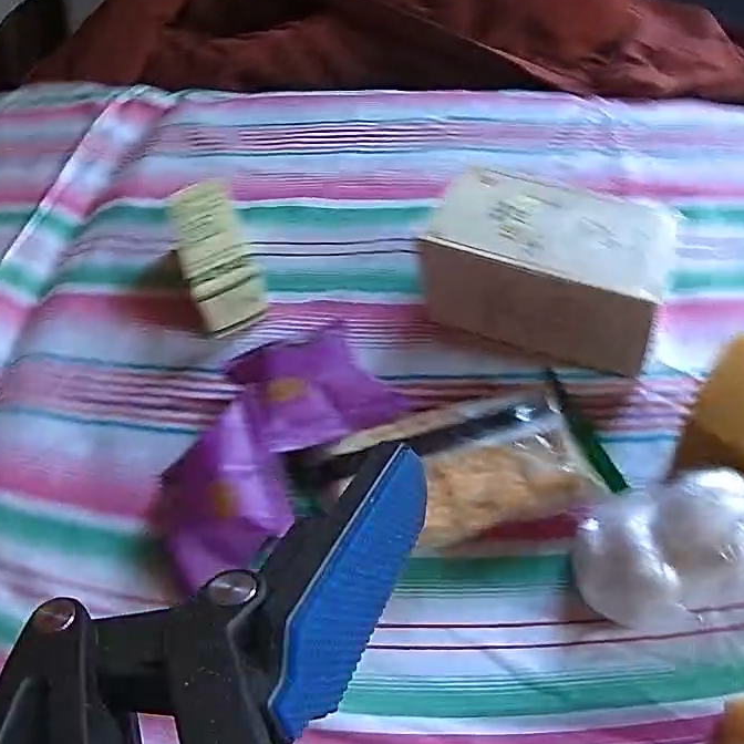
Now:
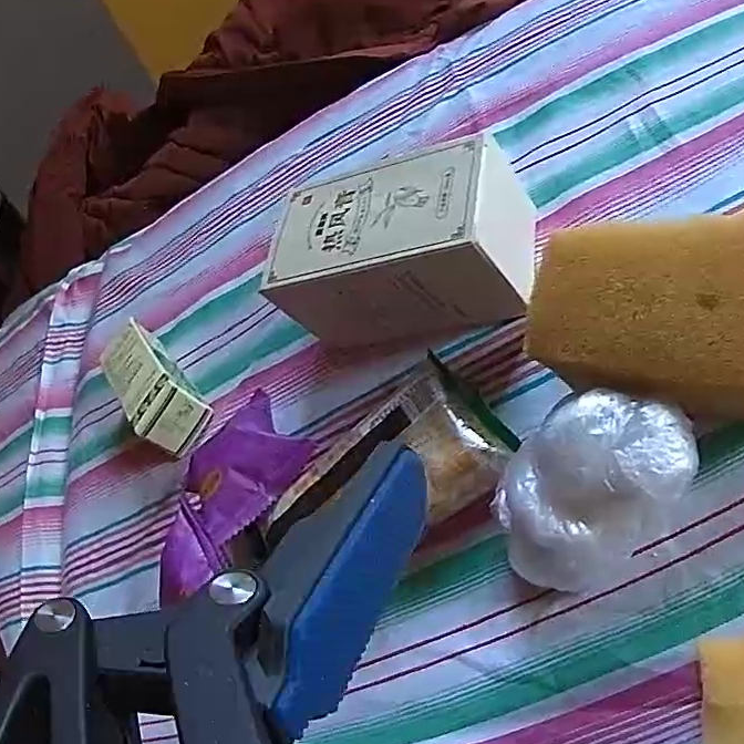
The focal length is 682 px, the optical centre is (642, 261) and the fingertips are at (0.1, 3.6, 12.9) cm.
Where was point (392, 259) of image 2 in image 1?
[572, 280]
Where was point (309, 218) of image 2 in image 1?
[488, 199]
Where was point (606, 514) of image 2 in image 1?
[691, 571]
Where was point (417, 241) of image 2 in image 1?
[602, 277]
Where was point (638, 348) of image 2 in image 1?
out of view
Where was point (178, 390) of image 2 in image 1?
[255, 276]
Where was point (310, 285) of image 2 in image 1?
[475, 260]
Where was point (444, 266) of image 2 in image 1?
[613, 309]
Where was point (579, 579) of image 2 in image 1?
[638, 618]
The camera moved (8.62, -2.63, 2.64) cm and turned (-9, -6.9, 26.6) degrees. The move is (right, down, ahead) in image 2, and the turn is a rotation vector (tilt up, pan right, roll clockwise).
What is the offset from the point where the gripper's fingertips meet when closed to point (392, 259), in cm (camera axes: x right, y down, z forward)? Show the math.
Match in image 1: (572, 280)
Lens distortion: small
Without the rotation = (572, 280) rotated by (9, 6.9, -26.6) degrees = (643, 187)
Disparity in x = 643 - 392 = 251 px
Pixels from centre = 643 - 642 = 1 px
Depth = (focal length · move right - pixels from centre · move ahead) / disparity = (682 · 8.62 - 1 · 2.64) / 251 = (5878.84 - 2.64) / 251 = 5876.2 / 251 = 23.4 cm
Right of the camera ≈ -9.0 cm
Down from the camera ≈ -0.1 cm
From the fingertips = (right, down, depth) - fingertips = (-9.0, -0.1, 23.4) - (0.1, 3.6, 12.9) = (-9.1, -3.7, 10.5) cm
Between the fingers? no
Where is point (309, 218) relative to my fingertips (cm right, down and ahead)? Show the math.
Match in image 1: (488, 199)
Lens distortion: too large to triangulate
Estimated depth ≈ 24.8 cm
Right of the camera ≈ -13.2 cm
Down from the camera ≈ -1.7 cm
From the fingertips = (right, down, depth) - fingertips = (-13.2, -1.7, 24.8) - (0.1, 3.6, 12.9) = (-13.3, -5.3, 11.9) cm
Between the fingers? no
